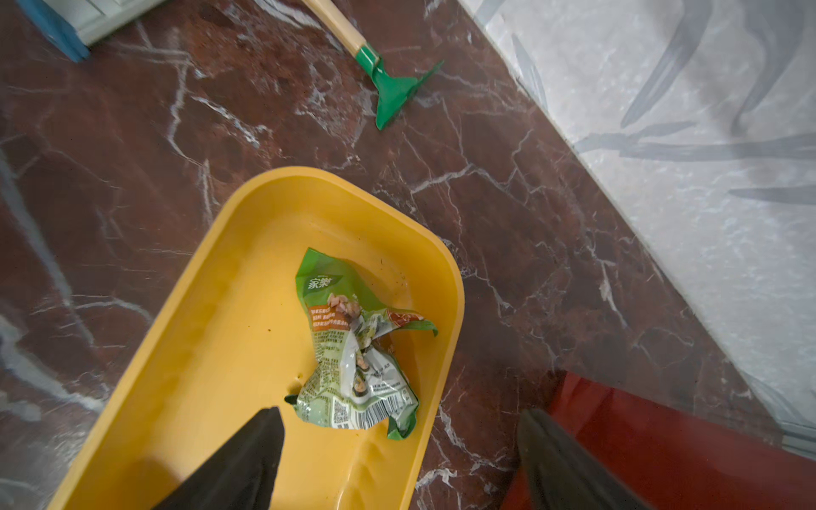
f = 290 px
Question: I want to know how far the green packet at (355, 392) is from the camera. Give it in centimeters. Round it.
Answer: approx. 17cm

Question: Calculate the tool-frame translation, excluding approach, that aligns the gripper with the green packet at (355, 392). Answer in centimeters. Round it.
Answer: left 3cm, then down 6cm

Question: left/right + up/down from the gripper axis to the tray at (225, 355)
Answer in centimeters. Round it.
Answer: left 12cm, then down 6cm

